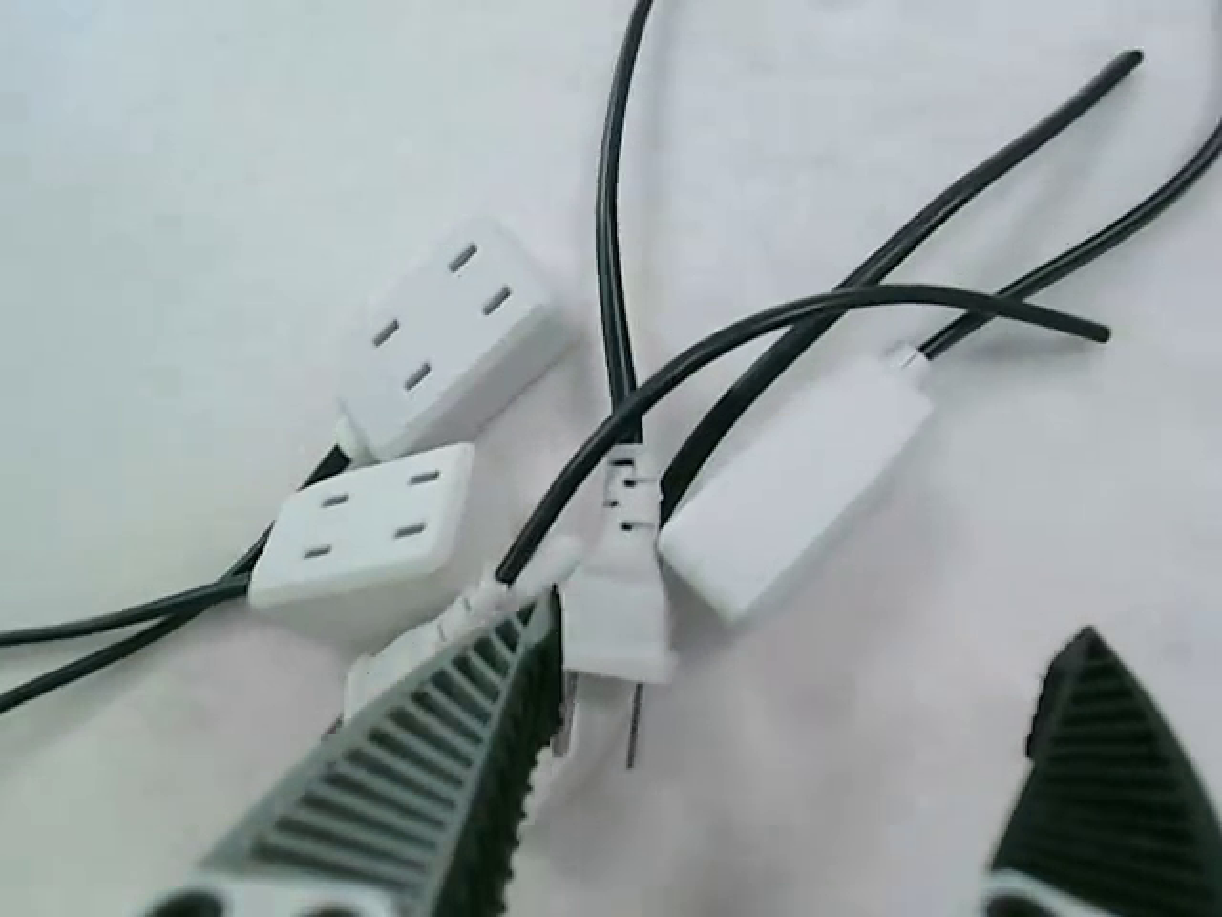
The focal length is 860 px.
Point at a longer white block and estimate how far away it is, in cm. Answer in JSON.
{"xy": [791, 488], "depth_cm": 14.4}
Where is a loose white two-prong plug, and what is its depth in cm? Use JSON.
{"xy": [623, 602], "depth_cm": 14.8}
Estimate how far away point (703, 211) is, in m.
0.184
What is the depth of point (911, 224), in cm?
16.7
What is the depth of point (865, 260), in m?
0.168
